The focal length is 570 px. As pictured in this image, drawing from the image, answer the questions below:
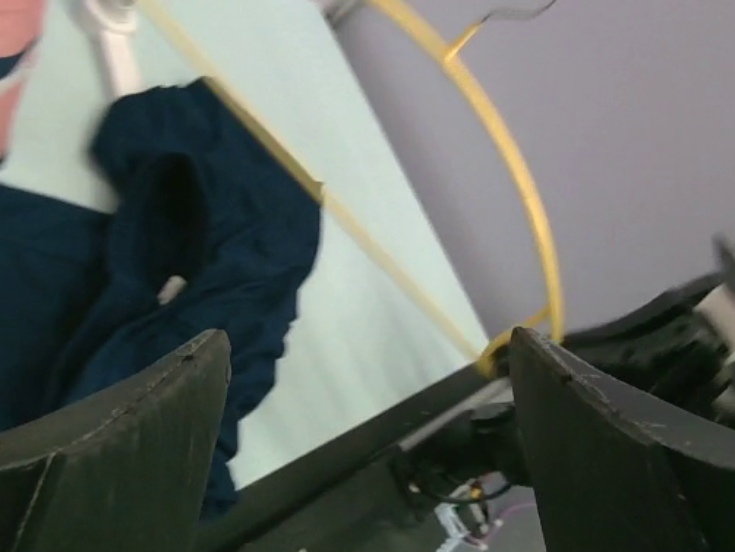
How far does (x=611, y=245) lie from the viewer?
85.3 cm

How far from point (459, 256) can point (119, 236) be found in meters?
0.63

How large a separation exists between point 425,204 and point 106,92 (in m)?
0.57

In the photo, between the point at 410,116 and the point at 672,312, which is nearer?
the point at 672,312

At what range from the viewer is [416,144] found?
1.02 meters

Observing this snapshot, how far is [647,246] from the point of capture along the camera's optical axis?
2.704ft

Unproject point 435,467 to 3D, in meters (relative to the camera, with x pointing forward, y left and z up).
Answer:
(0.661, -0.079, -0.222)

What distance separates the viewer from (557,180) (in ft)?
2.91

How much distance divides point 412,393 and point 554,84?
20.50 inches

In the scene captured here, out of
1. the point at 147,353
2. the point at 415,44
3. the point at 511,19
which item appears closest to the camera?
the point at 147,353

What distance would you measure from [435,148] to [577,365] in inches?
36.23

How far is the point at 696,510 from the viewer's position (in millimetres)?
63

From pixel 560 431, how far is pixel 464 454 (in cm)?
57.0

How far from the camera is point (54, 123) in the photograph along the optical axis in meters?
0.53

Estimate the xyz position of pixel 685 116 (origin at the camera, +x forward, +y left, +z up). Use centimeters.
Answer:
(77.6, -44.0, 22.0)

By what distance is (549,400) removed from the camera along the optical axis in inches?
4.55

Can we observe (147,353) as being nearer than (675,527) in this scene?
No

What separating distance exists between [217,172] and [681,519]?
0.58 metres

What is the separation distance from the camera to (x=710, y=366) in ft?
1.04

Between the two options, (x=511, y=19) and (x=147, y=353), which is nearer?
(x=147, y=353)

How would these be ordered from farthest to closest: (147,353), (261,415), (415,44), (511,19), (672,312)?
(415,44) > (511,19) > (261,415) > (147,353) > (672,312)

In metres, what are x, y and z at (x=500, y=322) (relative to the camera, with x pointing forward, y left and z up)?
(0.970, -0.226, -0.080)

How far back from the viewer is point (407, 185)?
974 mm
